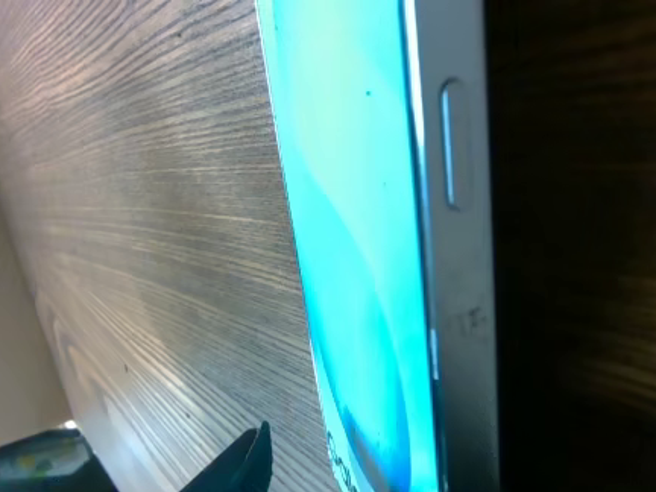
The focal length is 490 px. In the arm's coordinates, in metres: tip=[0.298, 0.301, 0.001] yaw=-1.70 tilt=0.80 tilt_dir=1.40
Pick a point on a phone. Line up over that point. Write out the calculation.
Phone: pixel (421, 397)
Going straight down, the gripper lands at: (369, 453)
Error right in the image ≈ 0.019 m
Error up in the image ≈ 0.030 m
Image right, in the arm's axes = (cos(yaw), sin(yaw)) = (cos(-1.70), sin(-1.70)) = (-0.129, -0.992)
Image up, in the arm's axes = (-sin(yaw), cos(yaw)) = (0.992, -0.129)
Move = error right × image right + error up × image up = 0.019 × (-0.129, -0.992) + 0.030 × (0.992, -0.129) = (0.027, -0.023) m
Target = tip + move = (0.298, 0.301) + (0.027, -0.023) = (0.325, 0.278) m
Distance to move = √(0.027² + (-0.023)²) = 0.035 m
Lined up to begin with (within 0.02 m)? 0.035 ≥ 0.02, so no
